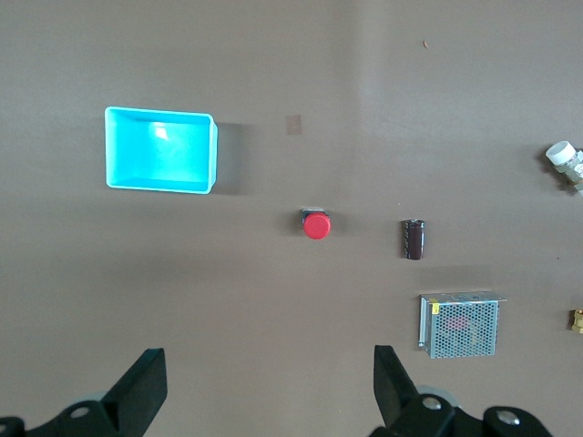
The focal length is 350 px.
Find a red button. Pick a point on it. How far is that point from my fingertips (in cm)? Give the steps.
Where the fingertips would meet: at (272, 355), depth ≈ 16.4 cm
Red button: at (315, 224), depth ≈ 49.9 cm
Forward = object depth - fingertip depth = 49.9 - 16.4 = 33.5 cm
Right of the fingertips ≈ 4.0 cm
Down from the fingertips ≈ -5.9 cm
Distance = √(forward² + right² + down²) = √(33.5² + 4.0² + (-5.9)²) = 34.2 cm
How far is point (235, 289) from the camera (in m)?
0.591
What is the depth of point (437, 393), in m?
0.636
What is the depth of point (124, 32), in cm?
51.4
